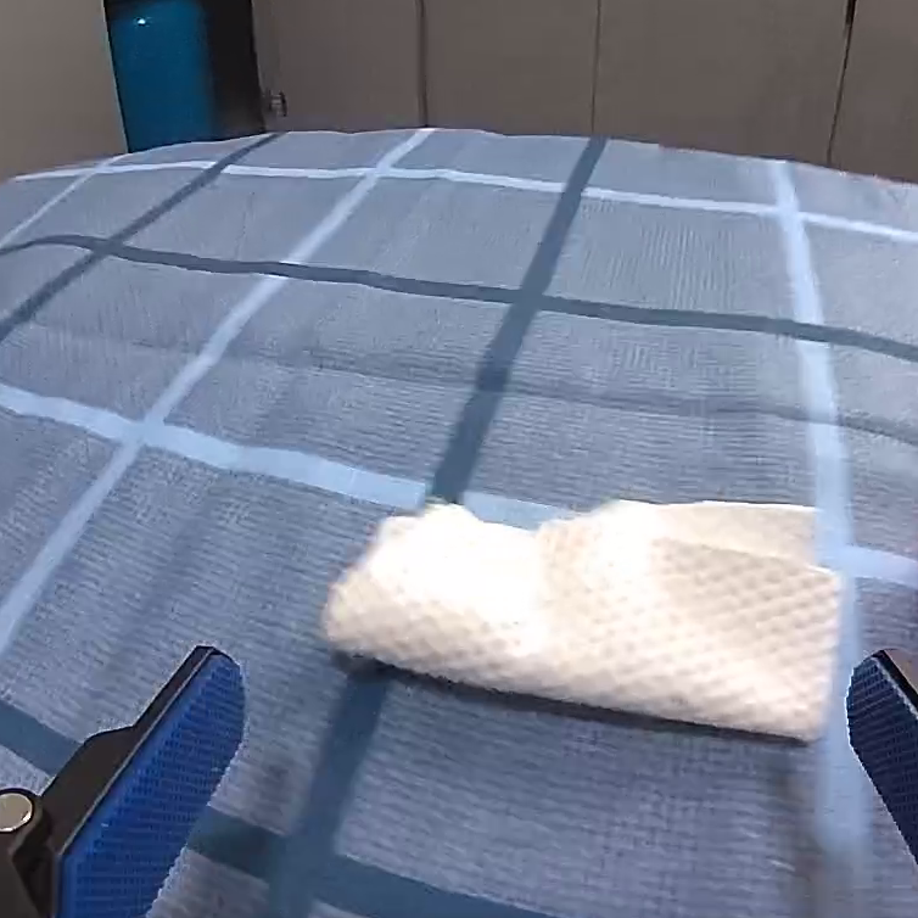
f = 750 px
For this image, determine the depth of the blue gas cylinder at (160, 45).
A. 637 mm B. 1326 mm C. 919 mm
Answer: B.
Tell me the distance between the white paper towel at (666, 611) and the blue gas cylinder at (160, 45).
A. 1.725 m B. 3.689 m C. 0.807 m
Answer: A.
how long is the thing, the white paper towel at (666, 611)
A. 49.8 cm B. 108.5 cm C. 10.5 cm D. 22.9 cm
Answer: C.
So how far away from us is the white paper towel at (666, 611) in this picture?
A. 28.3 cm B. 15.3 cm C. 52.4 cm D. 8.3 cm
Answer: B.
